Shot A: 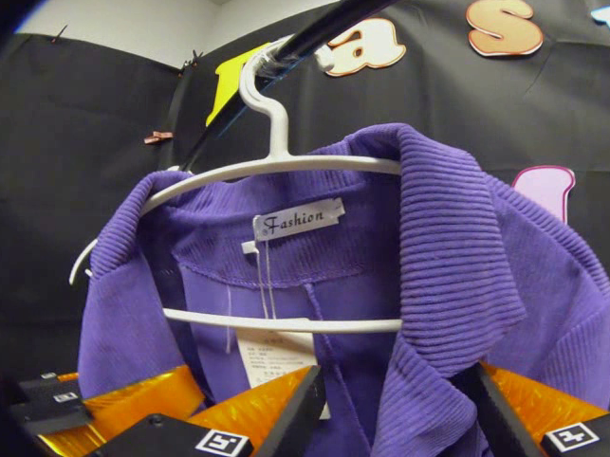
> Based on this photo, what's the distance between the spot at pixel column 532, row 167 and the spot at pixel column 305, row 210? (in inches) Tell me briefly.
20.0 in
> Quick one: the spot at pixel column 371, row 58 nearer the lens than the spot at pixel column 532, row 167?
No
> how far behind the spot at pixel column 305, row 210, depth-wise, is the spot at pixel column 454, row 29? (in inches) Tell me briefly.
Looks like 14.6 in.
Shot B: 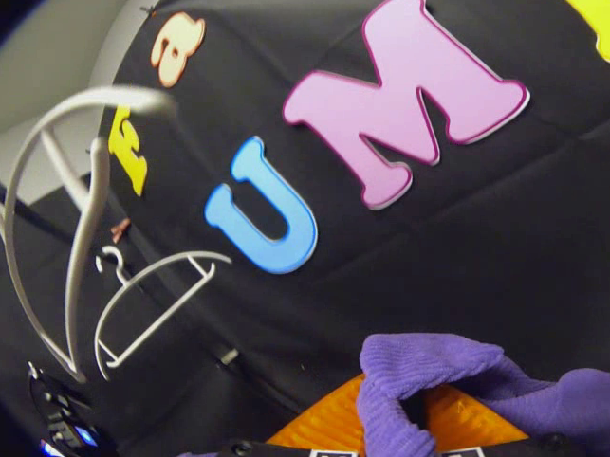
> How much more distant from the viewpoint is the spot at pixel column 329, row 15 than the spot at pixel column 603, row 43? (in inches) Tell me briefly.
Approximately 8.5 in.
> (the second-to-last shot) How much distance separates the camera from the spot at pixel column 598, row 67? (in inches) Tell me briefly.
That's 13.6 in.
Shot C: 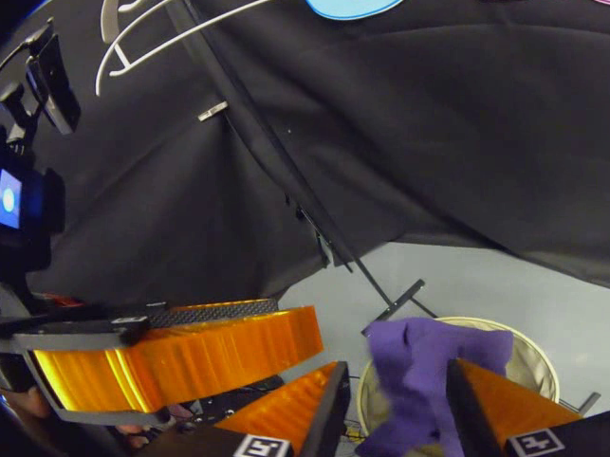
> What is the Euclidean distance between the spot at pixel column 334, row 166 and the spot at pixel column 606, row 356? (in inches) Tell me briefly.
Looks like 40.1 in.
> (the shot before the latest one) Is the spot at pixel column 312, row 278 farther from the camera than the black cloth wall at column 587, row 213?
Yes
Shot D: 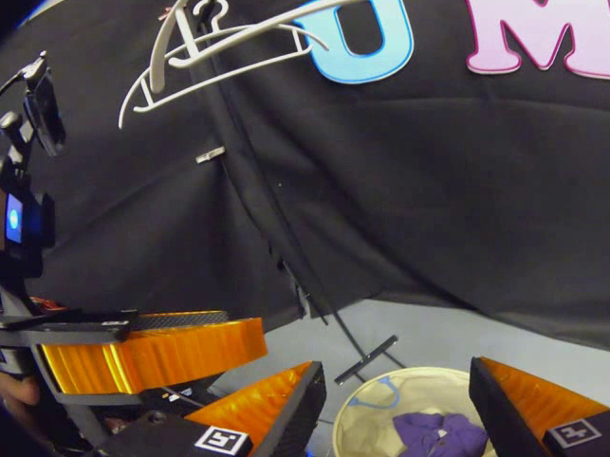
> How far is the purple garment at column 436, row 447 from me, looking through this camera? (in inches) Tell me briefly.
About 17.6 in from the camera.
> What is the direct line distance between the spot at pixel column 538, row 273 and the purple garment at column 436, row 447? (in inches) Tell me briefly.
About 22.3 in apart.
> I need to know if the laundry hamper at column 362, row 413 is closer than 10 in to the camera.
No
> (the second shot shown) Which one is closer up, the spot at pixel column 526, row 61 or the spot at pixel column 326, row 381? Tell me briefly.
The closer one is the spot at pixel column 526, row 61.
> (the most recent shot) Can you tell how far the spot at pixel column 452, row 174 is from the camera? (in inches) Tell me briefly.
I'd estimate 24.5 in.
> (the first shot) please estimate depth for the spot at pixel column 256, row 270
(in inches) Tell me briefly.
Roughly 6.9 in from the viewpoint.
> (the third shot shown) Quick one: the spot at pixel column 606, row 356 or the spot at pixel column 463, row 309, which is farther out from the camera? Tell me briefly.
The farther one is the spot at pixel column 463, row 309.
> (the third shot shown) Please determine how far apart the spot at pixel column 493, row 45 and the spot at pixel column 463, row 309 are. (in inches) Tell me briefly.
Approximately 31.0 in.
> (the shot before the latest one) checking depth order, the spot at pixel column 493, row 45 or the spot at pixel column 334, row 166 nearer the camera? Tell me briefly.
I'd say the spot at pixel column 493, row 45.
